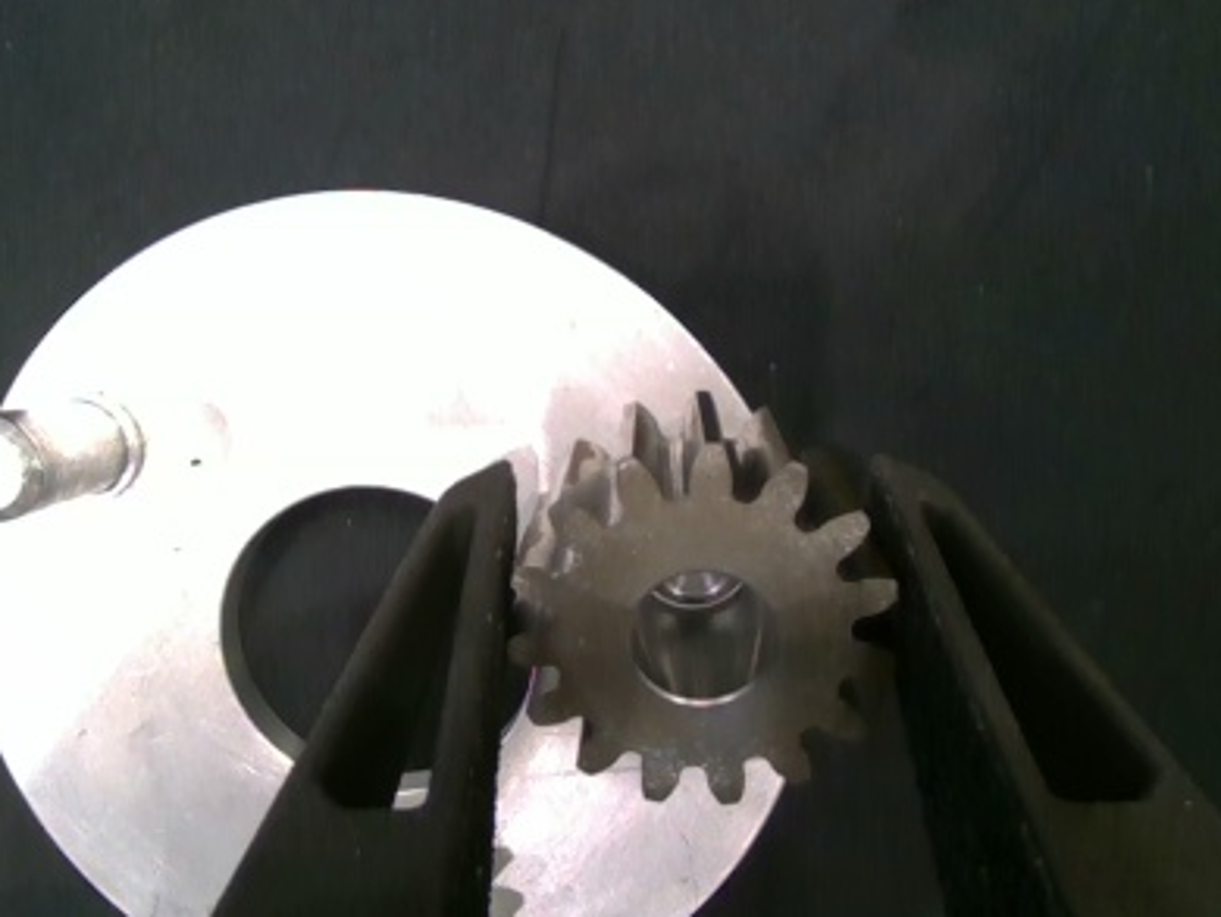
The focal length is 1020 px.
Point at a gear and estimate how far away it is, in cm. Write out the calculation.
Pixel: (652, 552)
Opposite edges: (653, 799), (743, 428)
Span in the image = sqrt((743 - 653)**2 + (799 - 428)**2) = 382 px
Real span ~ 4.1 cm
Distance = focal length * real span / span in the image = 1020 * 4.1 / 382 = 10.9 cm
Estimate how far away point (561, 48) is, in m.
0.15
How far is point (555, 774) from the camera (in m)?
0.17
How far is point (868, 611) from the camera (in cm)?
10.3
